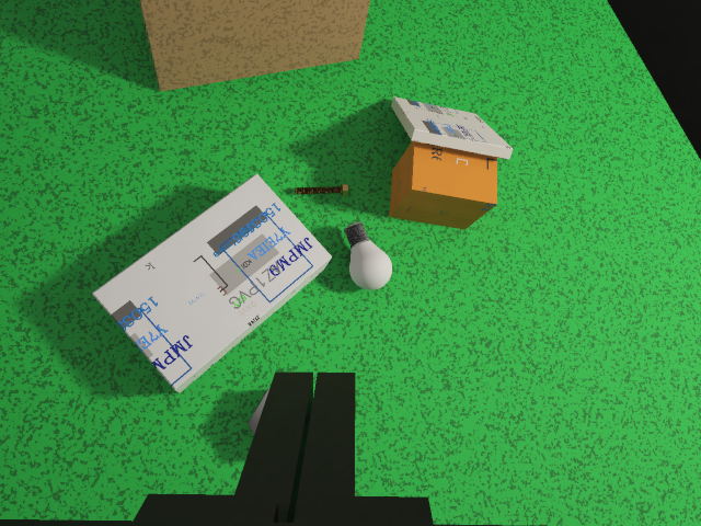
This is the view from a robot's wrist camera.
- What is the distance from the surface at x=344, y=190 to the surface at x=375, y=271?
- 7 centimetres.
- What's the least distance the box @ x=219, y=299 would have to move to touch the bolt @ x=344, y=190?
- 2 centimetres.
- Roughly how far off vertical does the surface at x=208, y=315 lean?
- 90°.
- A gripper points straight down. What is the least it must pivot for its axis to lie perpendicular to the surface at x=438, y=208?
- 90°.
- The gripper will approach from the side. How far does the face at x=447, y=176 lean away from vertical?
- 90°.
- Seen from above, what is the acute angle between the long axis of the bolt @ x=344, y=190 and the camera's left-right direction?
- 7°.
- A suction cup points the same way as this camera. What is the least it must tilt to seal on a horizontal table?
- 20°.
